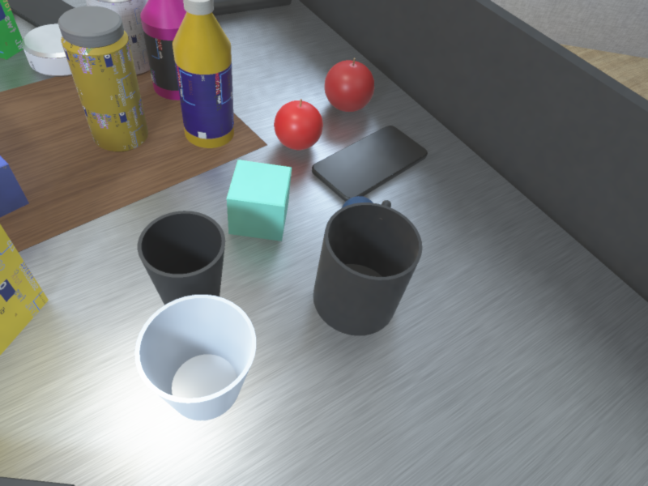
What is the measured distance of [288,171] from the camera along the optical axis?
0.505 metres

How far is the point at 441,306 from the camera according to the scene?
1.612 ft

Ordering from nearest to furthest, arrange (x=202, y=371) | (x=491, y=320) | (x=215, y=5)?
(x=202, y=371)
(x=491, y=320)
(x=215, y=5)

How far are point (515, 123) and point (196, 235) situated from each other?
16.97 inches

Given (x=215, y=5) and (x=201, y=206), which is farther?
(x=215, y=5)

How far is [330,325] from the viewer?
0.459 m

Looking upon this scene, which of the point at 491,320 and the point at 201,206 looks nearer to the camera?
the point at 491,320

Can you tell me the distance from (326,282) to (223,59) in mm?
278

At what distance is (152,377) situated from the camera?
0.354 metres

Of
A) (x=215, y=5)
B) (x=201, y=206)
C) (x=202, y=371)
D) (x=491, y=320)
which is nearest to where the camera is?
(x=202, y=371)

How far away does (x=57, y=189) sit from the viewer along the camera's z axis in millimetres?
526

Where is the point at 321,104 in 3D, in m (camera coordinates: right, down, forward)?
(-0.003, -0.202, 0.686)

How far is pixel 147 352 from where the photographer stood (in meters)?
0.355

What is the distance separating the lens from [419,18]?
0.673 m

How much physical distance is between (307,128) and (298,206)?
0.330ft

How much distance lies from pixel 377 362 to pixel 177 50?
386 millimetres

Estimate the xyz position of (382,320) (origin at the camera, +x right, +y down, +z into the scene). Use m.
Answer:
(0.056, 0.073, 0.446)

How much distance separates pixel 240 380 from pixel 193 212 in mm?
150

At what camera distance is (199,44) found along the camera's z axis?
49.7 centimetres

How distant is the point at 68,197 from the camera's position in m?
0.521

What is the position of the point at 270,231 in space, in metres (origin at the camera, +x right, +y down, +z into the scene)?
(-0.058, -0.013, 0.506)

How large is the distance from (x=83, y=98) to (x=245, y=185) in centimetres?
21.0
